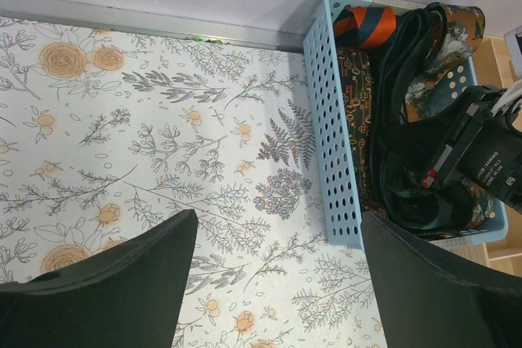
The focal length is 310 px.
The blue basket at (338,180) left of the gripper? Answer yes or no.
No
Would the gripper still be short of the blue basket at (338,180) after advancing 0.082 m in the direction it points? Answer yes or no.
Yes
